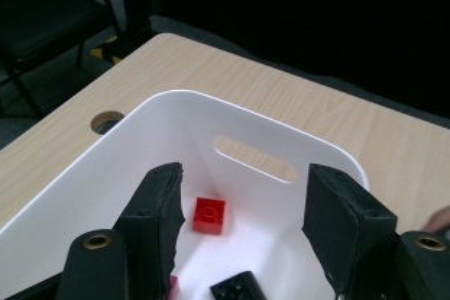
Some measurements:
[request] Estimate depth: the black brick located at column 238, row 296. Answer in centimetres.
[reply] 28.3 centimetres
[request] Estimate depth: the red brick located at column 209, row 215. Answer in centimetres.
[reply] 33.4 centimetres
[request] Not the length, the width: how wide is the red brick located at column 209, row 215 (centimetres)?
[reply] 3.2 centimetres
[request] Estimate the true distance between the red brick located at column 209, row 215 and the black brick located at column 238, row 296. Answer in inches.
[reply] 3.5 inches
